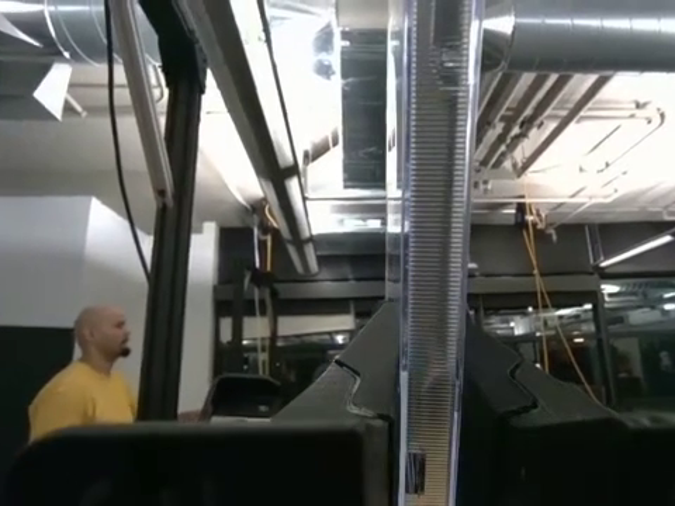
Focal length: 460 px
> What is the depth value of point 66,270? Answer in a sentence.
The distance from the camera to point 66,270 is 342 cm.
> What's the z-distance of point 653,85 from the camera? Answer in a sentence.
Measured from the camera, point 653,85 is 251 cm away.
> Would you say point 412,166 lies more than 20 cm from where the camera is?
Nope.
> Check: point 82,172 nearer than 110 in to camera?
Nope.
